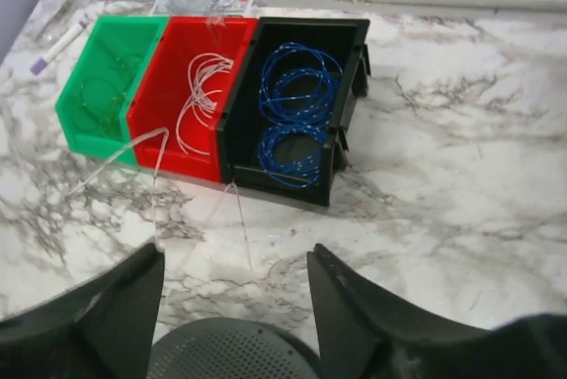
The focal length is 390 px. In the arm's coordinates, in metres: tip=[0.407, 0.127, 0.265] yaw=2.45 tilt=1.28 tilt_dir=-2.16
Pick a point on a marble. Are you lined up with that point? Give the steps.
Marble: at (447, 210)
Spot straight below the gripper: (337, 319)
Gap right in the image ≈ 0.113 m
Gap up in the image ≈ 0.094 m
Image right, in the arm's axes = (cos(yaw), sin(yaw)) = (cos(2.45), sin(2.45)) = (-0.770, 0.638)
Image up, in the arm's axes = (-sin(yaw), cos(yaw)) = (-0.638, -0.770)
Move = gap right × image right + gap up × image up = 0.113 × (-0.770, 0.638) + 0.094 × (-0.638, -0.770) = (-0.147, 0.000) m
New position = tip + move = (0.407, 0.127) + (-0.147, 0.000) = (0.260, 0.127) m
Distance to move = √((-0.147)² + 0.000²) = 0.147 m
Lined up (within 0.02 m)? 0.147 ≥ 0.02, so no
